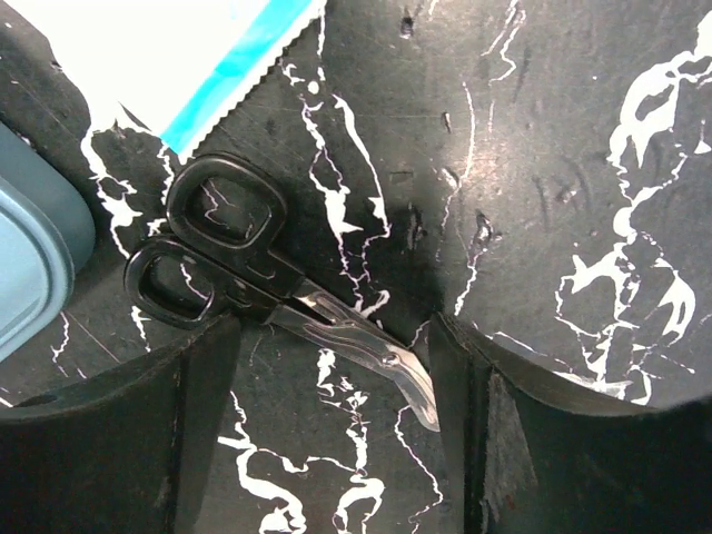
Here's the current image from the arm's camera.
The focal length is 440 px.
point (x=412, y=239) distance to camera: 138mm.
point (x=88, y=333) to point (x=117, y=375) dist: 78mm.
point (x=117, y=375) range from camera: 88mm.
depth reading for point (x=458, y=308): 152mm.
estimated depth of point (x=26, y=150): 115mm.
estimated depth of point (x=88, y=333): 152mm.
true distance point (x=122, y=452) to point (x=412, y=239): 96mm.
